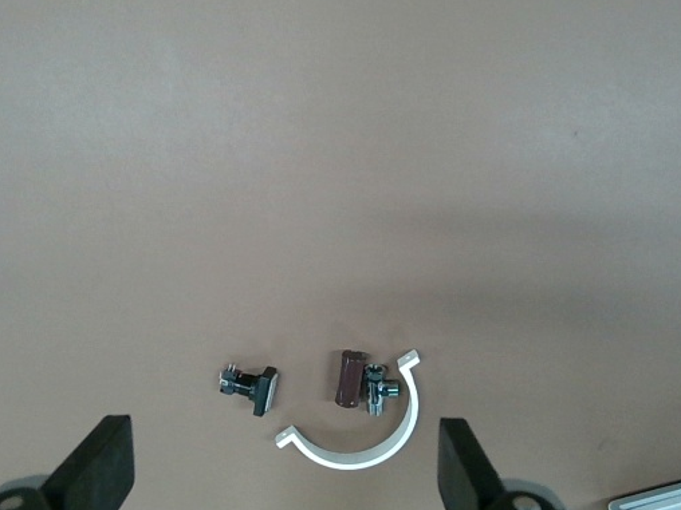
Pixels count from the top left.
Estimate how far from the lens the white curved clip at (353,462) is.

24.7 inches

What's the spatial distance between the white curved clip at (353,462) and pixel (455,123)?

16.3 inches

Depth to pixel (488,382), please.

25.0 inches

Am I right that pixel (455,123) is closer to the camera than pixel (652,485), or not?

Yes

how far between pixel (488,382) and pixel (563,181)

9.9 inches

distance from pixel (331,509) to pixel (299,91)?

20.0 inches

